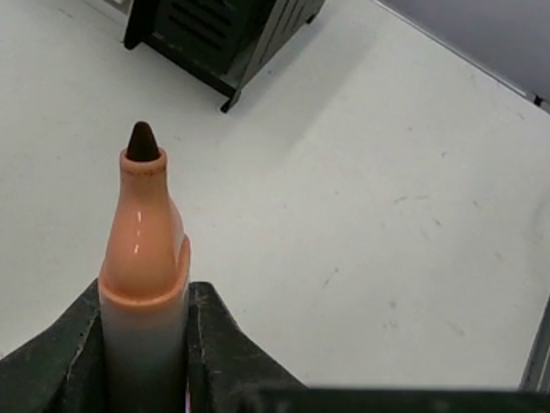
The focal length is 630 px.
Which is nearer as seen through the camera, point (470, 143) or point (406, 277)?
point (406, 277)

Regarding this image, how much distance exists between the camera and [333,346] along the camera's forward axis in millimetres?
441

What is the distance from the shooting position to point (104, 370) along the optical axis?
10.7 cm

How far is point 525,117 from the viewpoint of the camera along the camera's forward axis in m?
0.678

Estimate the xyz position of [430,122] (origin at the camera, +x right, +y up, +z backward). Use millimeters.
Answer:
(143, 78, -619)

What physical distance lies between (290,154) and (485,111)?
23.8 cm

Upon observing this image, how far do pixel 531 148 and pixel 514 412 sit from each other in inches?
26.07

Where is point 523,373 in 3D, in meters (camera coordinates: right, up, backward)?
(0.181, -0.124, -0.491)

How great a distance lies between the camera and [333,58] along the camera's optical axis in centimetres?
62.3

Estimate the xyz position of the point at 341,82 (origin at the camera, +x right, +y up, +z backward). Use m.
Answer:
(0.060, 0.115, -0.606)

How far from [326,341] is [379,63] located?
1.038ft

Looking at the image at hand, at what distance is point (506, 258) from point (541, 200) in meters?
0.091

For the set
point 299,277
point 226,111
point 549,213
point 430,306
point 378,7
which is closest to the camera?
point 299,277

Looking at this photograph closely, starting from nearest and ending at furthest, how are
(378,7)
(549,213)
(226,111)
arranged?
(226,111) → (549,213) → (378,7)

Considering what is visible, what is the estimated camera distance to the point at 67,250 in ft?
1.327

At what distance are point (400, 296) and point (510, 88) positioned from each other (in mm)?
321

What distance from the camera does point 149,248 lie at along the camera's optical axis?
3.75 inches

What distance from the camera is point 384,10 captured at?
70.3cm

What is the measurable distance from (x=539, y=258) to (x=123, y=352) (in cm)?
52.5

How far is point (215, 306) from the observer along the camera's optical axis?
0.400 ft

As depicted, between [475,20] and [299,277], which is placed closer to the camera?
[299,277]

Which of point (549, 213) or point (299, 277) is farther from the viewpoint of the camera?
point (549, 213)

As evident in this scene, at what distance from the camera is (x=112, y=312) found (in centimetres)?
9.9
